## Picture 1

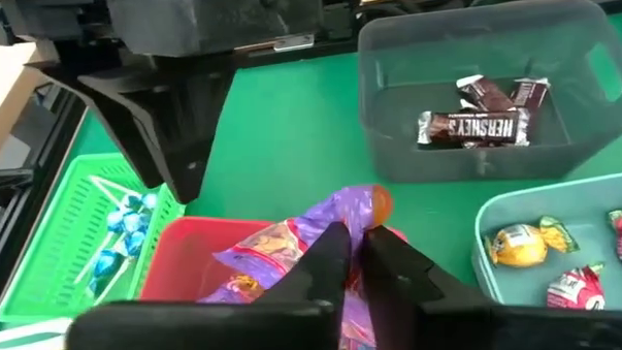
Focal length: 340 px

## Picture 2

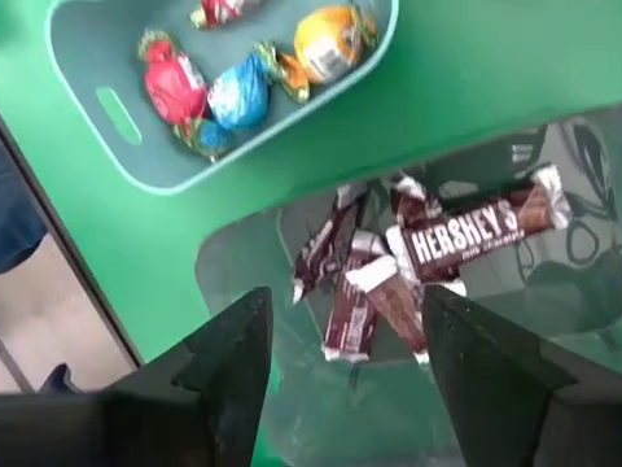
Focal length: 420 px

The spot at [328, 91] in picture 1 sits 0.388 m from the camera.
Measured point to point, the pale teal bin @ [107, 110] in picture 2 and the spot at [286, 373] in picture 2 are 0.175 m apart.
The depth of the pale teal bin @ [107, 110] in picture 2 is 0.228 m.
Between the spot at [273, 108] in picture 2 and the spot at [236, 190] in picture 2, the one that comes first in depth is the spot at [273, 108] in picture 2.
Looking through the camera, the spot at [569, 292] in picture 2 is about 0.223 m away.
